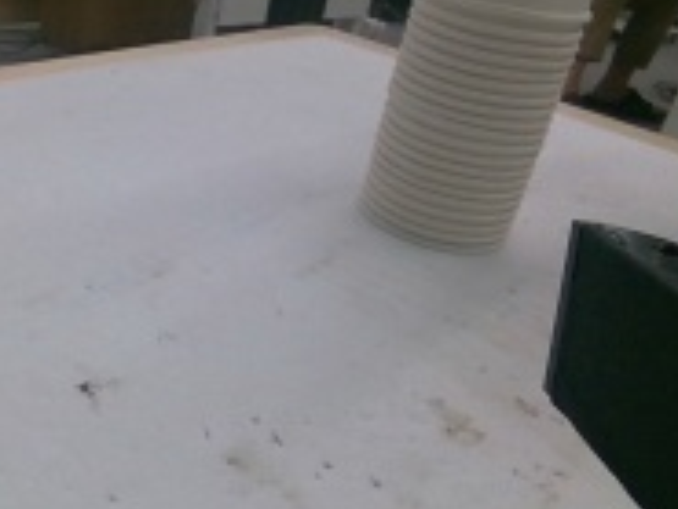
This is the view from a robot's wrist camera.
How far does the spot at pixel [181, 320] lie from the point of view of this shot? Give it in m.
0.277 m
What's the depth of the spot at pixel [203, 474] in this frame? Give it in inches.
8.4 in
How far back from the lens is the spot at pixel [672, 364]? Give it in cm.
9.2 cm
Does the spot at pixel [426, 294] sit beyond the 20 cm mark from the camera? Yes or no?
Yes
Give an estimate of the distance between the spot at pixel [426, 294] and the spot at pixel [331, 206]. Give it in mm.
79 mm
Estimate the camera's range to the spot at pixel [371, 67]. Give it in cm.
66.9 cm
